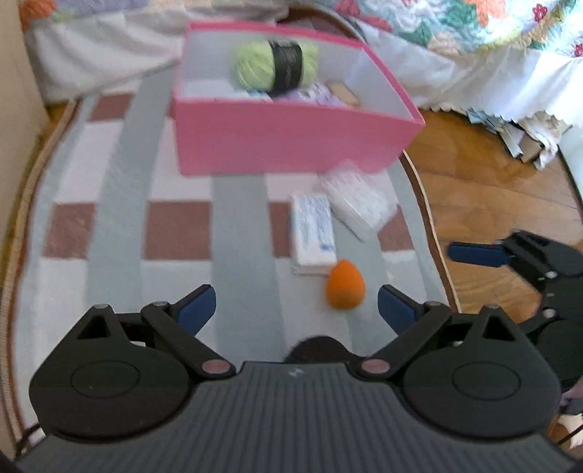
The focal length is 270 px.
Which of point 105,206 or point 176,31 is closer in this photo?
point 105,206

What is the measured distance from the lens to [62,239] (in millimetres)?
209

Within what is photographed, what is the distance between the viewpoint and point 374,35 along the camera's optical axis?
361mm

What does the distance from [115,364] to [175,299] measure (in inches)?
7.26

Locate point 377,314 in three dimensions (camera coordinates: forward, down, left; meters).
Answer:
(0.273, 0.095, -0.090)

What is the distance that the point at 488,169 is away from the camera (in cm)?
52.0

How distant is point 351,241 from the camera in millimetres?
307

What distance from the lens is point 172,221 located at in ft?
0.847

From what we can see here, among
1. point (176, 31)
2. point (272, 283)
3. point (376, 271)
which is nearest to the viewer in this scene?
point (272, 283)

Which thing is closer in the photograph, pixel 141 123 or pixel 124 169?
pixel 124 169

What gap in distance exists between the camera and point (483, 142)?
0.583 m

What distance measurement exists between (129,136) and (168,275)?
19.4 cm

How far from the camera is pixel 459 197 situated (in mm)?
425

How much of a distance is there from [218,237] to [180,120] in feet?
0.394

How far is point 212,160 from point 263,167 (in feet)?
0.198

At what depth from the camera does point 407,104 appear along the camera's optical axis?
30.8cm

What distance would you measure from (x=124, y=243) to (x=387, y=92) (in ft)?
1.255

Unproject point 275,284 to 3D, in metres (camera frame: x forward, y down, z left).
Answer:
(0.260, 0.056, 0.018)

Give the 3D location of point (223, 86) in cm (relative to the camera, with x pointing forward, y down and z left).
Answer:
(37.3, -21.8, 10.9)

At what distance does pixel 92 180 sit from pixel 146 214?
0.090 m

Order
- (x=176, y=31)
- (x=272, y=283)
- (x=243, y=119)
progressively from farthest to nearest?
1. (x=176, y=31)
2. (x=272, y=283)
3. (x=243, y=119)

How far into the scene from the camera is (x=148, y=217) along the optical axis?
25.2 centimetres
